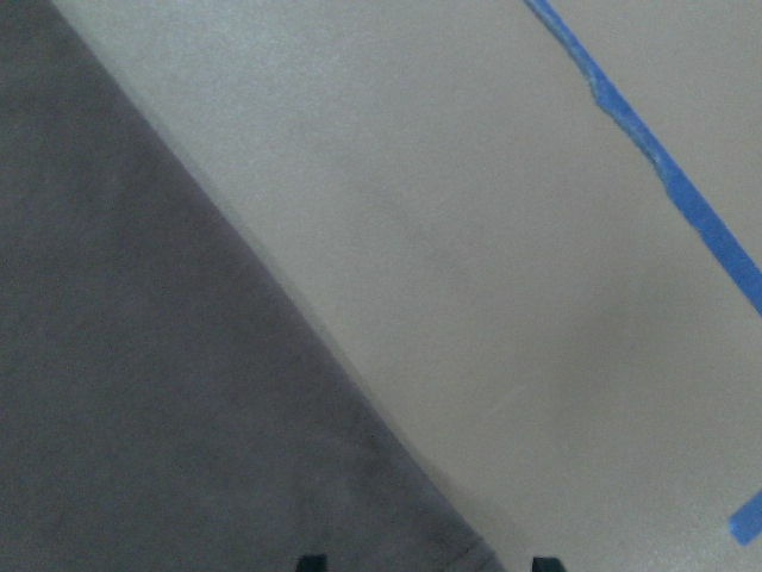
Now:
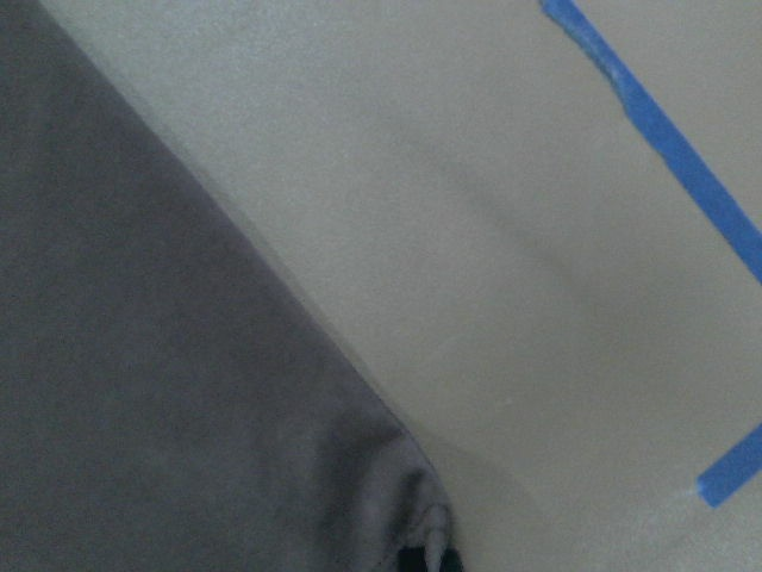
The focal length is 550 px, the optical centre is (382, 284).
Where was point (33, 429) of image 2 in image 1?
[142, 461]
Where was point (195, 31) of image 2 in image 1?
[294, 111]
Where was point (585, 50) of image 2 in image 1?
[632, 137]
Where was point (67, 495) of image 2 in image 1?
[171, 521]
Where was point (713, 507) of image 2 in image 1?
[743, 544]
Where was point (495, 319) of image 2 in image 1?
[553, 373]
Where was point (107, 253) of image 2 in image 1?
[212, 304]
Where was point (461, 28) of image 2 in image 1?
[525, 115]
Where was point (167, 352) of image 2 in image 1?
[263, 394]
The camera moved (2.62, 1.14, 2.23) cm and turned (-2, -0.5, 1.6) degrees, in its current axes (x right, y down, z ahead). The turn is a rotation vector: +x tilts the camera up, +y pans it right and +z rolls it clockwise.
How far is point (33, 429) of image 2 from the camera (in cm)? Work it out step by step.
Match in image 1: (142, 461)
Lens distortion: small
Corrected for the turn = (142, 461) rotated by (2, 0.5, -1.6) degrees = (155, 446)
Disparity in x = 155 - 33 = 122 px
Pixels from centre = 155 - 382 = -227 px
Depth = (focal length * move right - pixels from centre * move ahead) / disparity = (550 * 2.62 - (-227) * 2.23) / 122 = (1441 - (-506.21)) / 122 = 1947.21 / 122 = 16.0 cm
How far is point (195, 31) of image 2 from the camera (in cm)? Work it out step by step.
Match in image 1: (294, 111)
Lens distortion: small
Corrected for the turn = (294, 111) rotated by (2, 0.5, -1.6) degrees = (293, 92)
Disparity in x = 293 - 195 = 98 px
Pixels from centre = 293 - 382 = -89 px
Depth = (focal length * move right - pixels from centre * move ahead) / disparity = (550 * 2.62 - (-89) * 2.23) / 98 = (1441 - (-198.47)) / 98 = 1639.47 / 98 = 16.7 cm
